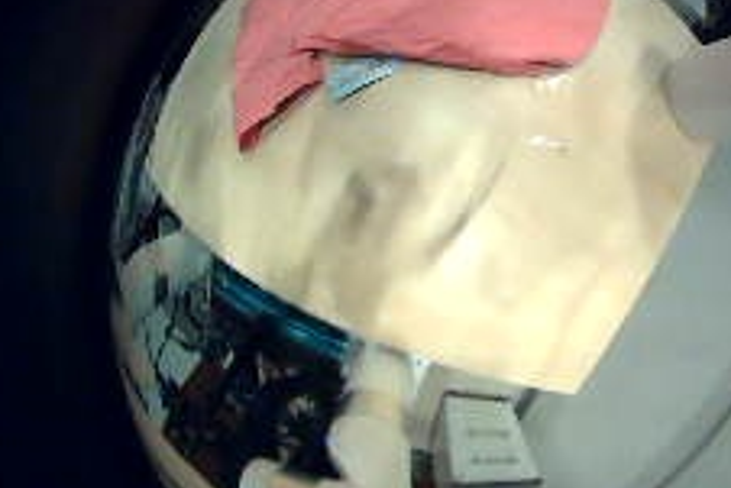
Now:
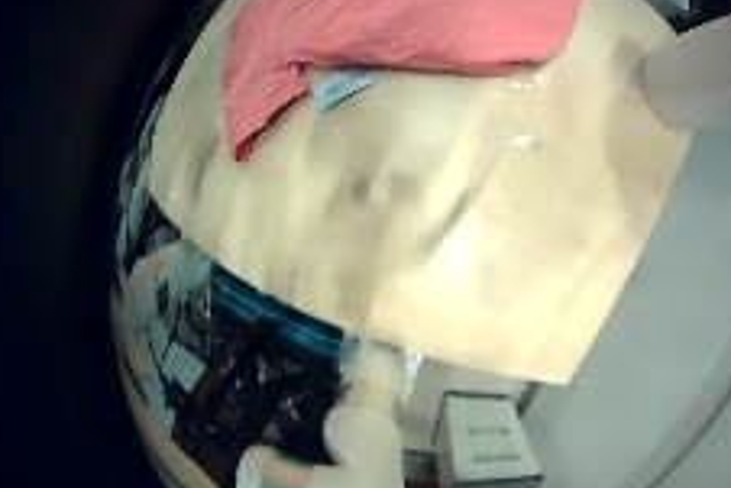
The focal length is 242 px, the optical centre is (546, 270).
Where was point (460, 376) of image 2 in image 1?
[461, 376]
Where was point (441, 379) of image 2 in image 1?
[441, 378]
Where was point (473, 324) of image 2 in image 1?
[483, 330]
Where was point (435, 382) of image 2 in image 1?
[435, 383]
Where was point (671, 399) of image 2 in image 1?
[673, 409]
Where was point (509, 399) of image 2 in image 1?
[509, 401]
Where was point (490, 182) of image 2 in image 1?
[508, 185]
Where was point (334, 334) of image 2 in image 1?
[336, 335]
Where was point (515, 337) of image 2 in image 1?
[525, 345]
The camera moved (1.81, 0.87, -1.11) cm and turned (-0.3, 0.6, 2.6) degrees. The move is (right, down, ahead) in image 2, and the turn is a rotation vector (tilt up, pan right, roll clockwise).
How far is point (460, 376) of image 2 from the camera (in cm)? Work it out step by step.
Same point in image 1: (461, 376)
Lens distortion: too large to triangulate
Depth ≈ 114.7 cm
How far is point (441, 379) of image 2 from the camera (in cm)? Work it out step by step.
Same point in image 1: (441, 378)
Lens distortion: too large to triangulate
Depth ≈ 111.4 cm
